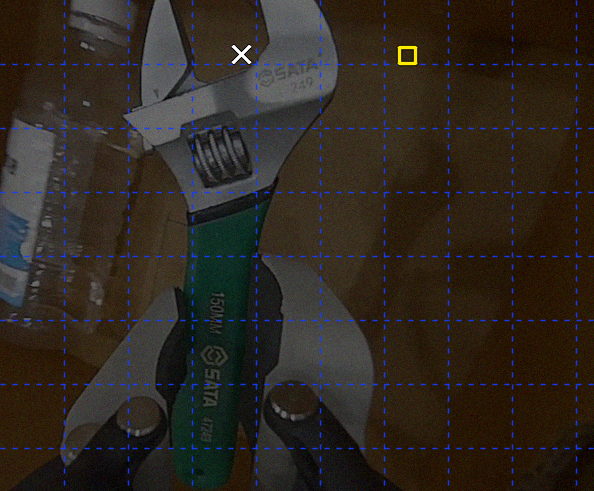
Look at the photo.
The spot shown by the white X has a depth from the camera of 24.2 centimeters.
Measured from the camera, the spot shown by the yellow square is 21.9 centimeters away.
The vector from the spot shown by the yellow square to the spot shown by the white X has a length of 7.9 centimeters.
